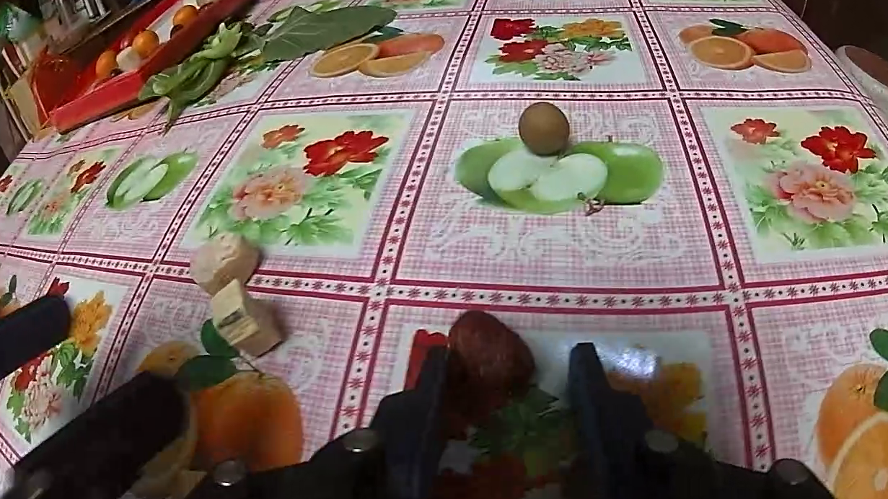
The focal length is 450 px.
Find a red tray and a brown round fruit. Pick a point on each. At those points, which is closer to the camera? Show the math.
Red tray: pixel (153, 60), depth ≈ 24.4 cm
Brown round fruit: pixel (544, 127), depth ≈ 16.5 cm
Depths: 16.5 < 24.4
Answer: brown round fruit
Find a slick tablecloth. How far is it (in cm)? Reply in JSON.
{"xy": [658, 233], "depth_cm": 14.6}
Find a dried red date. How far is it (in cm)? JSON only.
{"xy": [490, 354], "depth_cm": 11.6}
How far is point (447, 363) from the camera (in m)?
0.11
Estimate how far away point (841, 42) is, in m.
0.81
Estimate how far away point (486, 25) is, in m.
0.27
